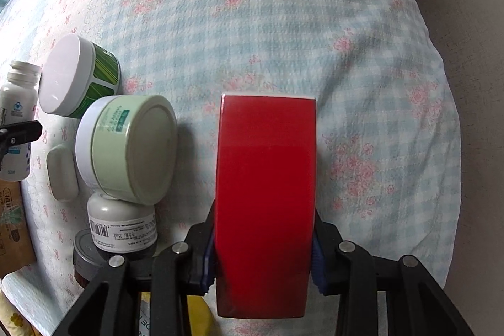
[request] Find the true width of the red box. Report lengths in mm. Digits only.
[reply] 42
[request] What's the 3D distance the pale green jar seen at (133, 145) to the red box seen at (266, 192) in mm? Digits only.
[reply] 73
[request] which one closer to camera, the small white bottle or the red box?
[reply] red box
[request] Camera distance of the pale green jar in mm? Digits only.
[reply] 100
